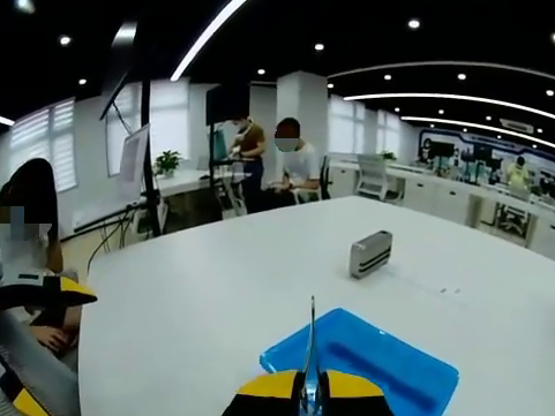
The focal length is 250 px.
Which has the larger distance to the camera, point 135,228 or point 133,349?
A: point 133,349 B: point 135,228
B
Point 374,180 or point 132,328, farther from camera?
A: point 374,180 B: point 132,328
A
Camera distance of point 487,300?
A: 15.8 cm B: 60.4 cm C: 30.9 cm D: 8.1 cm
C
How far is point 405,392 from where the picture was taken?
A: 17.5 cm B: 70.1 cm C: 140.2 cm D: 35.1 cm
A
How far is point 156,160 located from point 374,180?
A: 477.3 cm B: 276.2 cm
B
What's the distance to point 156,160 from the camera position?
A: 89.6 cm B: 289.1 cm C: 49.9 cm D: 161.0 cm
B
Work out how far point 133,349 is from point 487,300.
A: 194.8 cm B: 109.0 cm C: 34.1 cm D: 61.0 cm
D
